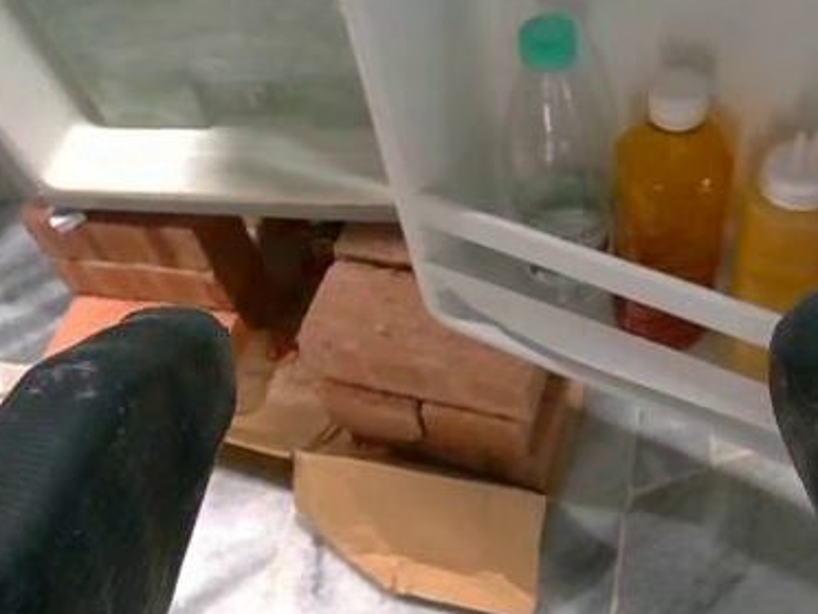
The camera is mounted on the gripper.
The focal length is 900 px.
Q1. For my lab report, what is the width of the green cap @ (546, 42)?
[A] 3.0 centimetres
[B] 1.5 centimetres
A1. A

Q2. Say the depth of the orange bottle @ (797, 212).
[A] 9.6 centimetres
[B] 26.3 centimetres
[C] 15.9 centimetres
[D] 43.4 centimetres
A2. D

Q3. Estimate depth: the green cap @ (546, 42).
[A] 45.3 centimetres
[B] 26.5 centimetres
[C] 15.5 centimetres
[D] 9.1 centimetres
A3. A

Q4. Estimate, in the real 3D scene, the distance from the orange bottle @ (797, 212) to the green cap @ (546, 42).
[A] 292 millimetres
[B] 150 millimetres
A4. B

